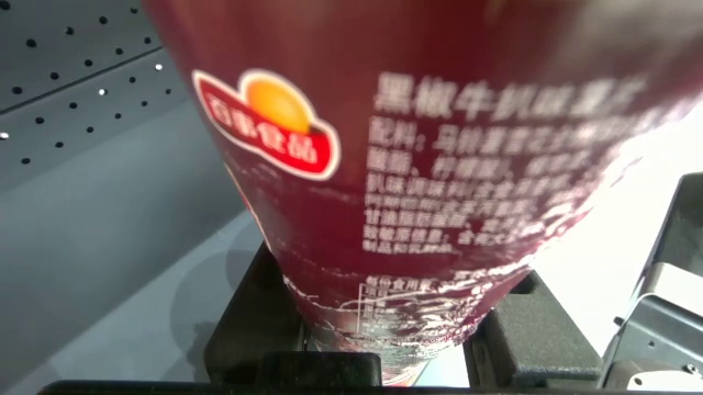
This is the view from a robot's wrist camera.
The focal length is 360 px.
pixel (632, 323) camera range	0.373 meters
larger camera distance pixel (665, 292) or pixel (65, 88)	pixel (665, 292)
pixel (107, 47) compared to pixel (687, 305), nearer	pixel (107, 47)
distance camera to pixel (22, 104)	0.256 meters
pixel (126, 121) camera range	0.318 meters
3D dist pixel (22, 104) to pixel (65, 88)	0.029 meters
